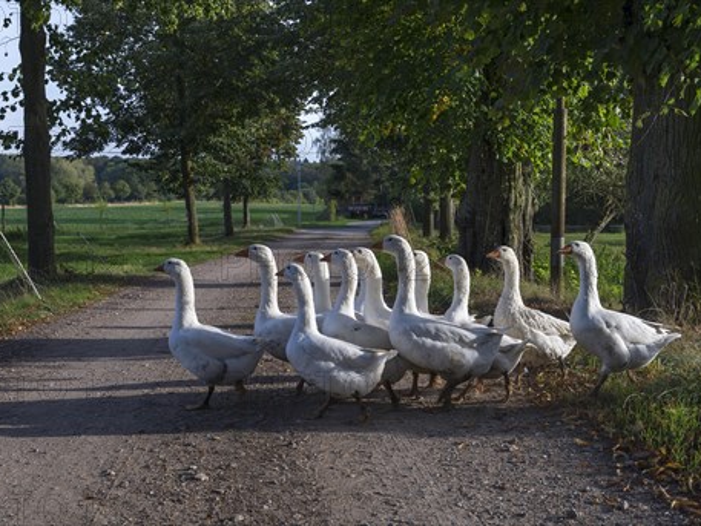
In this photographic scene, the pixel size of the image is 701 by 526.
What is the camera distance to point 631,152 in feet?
34.5

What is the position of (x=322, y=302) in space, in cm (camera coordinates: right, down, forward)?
(-30, 44, 977)

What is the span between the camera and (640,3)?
8438 millimetres

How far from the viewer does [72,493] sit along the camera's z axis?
596 centimetres

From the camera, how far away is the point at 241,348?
26.7 feet

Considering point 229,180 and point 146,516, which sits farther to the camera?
point 229,180

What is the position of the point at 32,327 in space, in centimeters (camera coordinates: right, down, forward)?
(-467, 95, 1324)

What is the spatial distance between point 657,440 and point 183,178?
94.5ft

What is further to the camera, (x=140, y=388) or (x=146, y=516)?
(x=140, y=388)

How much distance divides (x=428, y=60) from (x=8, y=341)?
7.89 metres

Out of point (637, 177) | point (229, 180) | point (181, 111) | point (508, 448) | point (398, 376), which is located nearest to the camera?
point (508, 448)

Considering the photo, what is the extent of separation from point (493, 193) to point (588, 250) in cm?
812

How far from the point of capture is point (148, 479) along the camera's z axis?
622cm

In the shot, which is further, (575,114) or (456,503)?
(575,114)

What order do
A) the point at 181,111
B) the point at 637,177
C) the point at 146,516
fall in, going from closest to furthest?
the point at 146,516 → the point at 637,177 → the point at 181,111

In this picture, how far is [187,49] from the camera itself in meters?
30.1

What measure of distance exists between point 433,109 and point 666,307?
21.2 ft

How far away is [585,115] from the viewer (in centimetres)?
904

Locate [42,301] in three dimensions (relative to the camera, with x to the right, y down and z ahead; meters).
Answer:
(-5.19, 0.65, 15.17)

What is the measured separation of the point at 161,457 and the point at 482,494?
2.45m

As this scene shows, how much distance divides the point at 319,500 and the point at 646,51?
4802 mm

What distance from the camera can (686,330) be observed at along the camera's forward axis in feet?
30.2

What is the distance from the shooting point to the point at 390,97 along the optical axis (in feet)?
48.7
